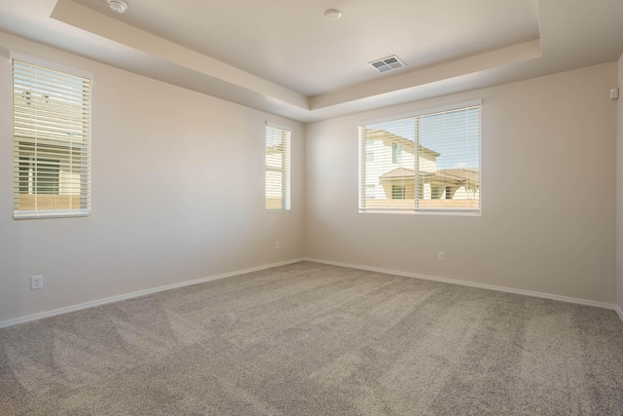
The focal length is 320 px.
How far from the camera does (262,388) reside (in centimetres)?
190

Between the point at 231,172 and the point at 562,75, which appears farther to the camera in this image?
the point at 231,172

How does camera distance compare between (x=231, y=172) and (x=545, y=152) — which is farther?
(x=231, y=172)

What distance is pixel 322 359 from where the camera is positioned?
225cm

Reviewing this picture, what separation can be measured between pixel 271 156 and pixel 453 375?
14.0ft

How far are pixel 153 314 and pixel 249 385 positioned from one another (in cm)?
170

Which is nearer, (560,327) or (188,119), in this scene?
(560,327)

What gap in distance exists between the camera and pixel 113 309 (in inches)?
130

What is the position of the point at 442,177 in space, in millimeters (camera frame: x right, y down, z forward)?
(1858, -428, 4551)

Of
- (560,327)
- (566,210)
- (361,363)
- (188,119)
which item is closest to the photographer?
(361,363)

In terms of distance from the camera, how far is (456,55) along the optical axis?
3643 millimetres

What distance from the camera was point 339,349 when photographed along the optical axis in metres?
2.42

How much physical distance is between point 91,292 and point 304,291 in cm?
231

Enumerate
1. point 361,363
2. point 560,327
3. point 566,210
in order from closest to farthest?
point 361,363, point 560,327, point 566,210

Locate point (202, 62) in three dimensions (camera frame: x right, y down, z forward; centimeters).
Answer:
(-125, -167, 370)

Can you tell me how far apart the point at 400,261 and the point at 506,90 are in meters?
2.66

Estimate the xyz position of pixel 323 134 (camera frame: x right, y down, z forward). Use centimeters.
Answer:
(22, -132, 581)

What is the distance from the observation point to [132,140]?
3697 millimetres

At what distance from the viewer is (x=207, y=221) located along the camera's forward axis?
453cm

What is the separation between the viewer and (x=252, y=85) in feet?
14.0

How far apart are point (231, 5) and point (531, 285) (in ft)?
14.4

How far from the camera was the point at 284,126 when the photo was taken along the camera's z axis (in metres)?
5.66

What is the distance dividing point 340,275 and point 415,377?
286cm
